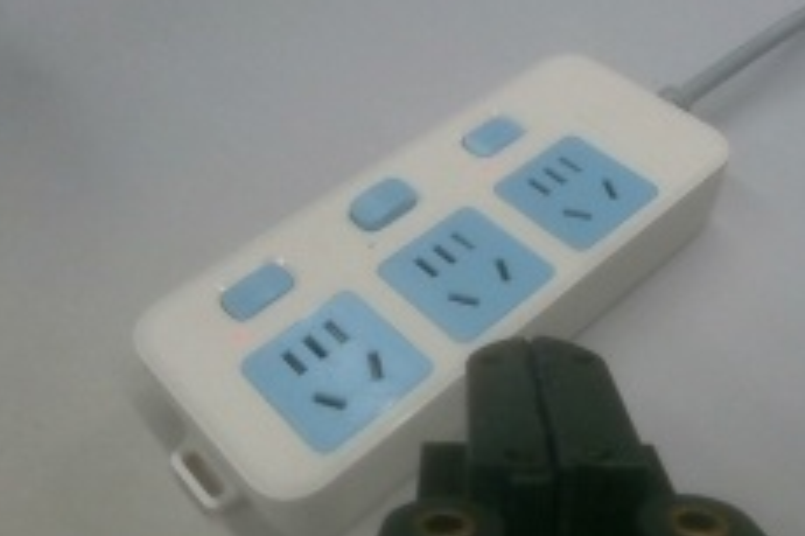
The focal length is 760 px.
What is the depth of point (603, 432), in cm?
8.7
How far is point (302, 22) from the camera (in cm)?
30.2
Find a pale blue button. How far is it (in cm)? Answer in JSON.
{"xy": [267, 282], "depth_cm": 19.2}
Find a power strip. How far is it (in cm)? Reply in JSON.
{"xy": [495, 232], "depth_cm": 20.1}
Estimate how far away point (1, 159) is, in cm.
26.1
